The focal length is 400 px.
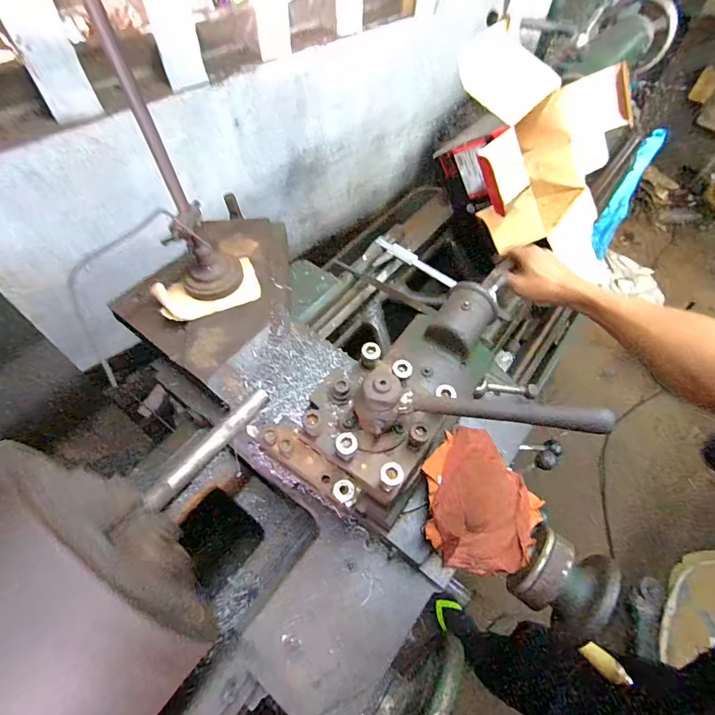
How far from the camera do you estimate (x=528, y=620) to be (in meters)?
0.506

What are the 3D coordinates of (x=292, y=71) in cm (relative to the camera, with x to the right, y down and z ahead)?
(-21.3, -93.7, 131.3)

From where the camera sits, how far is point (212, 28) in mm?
1115

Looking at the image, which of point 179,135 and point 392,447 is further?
point 179,135

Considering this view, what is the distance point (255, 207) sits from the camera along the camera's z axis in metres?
1.584

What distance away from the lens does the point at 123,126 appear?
3.703 ft

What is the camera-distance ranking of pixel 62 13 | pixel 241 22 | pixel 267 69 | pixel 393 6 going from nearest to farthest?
1. pixel 62 13
2. pixel 241 22
3. pixel 267 69
4. pixel 393 6

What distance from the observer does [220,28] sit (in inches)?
44.47

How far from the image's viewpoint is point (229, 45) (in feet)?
3.850

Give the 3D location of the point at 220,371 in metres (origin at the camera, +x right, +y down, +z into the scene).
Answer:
(-0.186, 0.019, 0.550)

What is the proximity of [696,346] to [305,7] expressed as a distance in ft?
4.781

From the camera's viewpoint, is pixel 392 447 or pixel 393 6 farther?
pixel 393 6

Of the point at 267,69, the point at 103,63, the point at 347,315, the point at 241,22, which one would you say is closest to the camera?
the point at 347,315

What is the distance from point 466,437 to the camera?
0.499 metres

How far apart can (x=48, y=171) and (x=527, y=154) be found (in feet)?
3.918

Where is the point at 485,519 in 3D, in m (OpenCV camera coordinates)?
(0.147, 0.186, 0.468)

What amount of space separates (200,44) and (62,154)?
1.582 feet

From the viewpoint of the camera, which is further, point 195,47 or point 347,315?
point 195,47

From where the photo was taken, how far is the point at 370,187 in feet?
6.623

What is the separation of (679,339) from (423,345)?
0.271 m

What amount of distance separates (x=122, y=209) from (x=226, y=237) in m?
0.778

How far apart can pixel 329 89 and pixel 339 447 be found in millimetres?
1540

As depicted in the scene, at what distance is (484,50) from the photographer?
83.2 cm
